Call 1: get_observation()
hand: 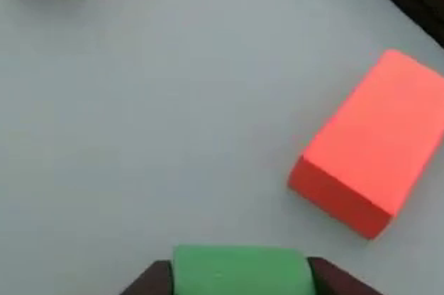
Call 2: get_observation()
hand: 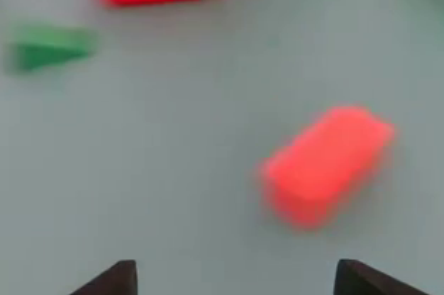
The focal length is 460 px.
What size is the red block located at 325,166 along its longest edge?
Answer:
approximately 70 mm
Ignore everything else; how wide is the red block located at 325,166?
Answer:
approximately 42 mm
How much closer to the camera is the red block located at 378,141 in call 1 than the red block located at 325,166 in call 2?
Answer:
89 mm
